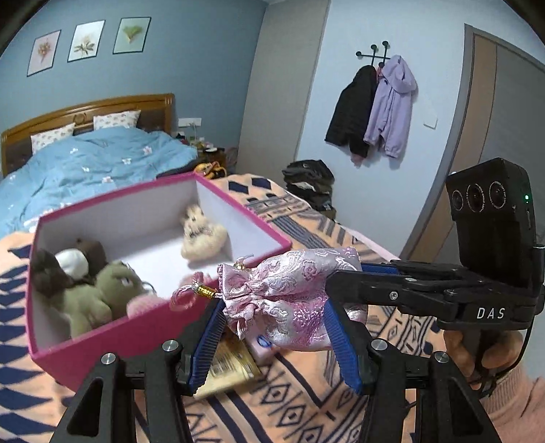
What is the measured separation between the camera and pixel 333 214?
170.8 centimetres

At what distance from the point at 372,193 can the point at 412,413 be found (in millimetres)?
1477

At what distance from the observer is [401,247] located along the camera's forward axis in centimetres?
136.4

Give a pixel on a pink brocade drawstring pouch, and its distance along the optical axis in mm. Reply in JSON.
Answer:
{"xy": [285, 294], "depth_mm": 112}

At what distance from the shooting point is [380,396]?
0.148 ft

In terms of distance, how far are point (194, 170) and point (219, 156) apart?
1.281 meters

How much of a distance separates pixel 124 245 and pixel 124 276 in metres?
0.145

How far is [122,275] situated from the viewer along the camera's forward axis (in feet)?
0.689

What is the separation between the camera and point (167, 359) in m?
0.061

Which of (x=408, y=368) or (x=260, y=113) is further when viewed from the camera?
(x=260, y=113)

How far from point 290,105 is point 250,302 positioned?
79.52 inches

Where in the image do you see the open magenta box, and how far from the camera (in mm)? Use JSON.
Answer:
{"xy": [129, 334], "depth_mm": 132}

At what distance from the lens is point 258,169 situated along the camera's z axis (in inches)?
90.87

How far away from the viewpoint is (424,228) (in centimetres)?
121.6

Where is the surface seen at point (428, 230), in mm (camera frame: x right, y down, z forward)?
(1013, 32, 1200)

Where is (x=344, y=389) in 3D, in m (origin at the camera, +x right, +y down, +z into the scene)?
(0.085, 0.194, 0.197)

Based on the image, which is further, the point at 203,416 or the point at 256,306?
the point at 203,416

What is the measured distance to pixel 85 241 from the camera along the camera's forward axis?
24.7cm

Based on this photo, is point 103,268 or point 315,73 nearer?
point 103,268

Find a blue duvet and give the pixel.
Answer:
[86, 167]

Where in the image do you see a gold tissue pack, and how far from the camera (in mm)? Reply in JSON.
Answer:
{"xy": [227, 370], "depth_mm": 180}
